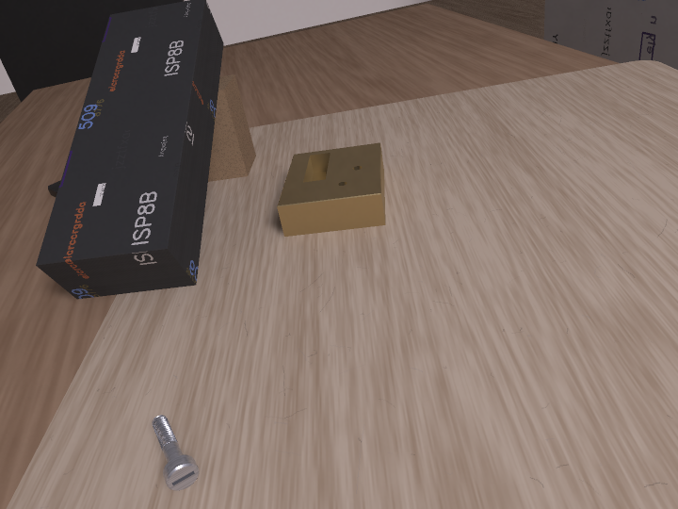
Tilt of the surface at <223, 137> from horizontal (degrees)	90
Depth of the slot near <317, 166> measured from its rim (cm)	1.3
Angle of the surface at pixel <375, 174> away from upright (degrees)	89
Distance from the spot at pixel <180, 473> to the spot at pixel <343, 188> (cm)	18.7
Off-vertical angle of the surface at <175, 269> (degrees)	25
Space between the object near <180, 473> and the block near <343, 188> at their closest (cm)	14.2
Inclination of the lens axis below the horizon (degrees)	32
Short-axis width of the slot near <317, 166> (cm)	1.4
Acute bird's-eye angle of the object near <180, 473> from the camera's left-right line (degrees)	59
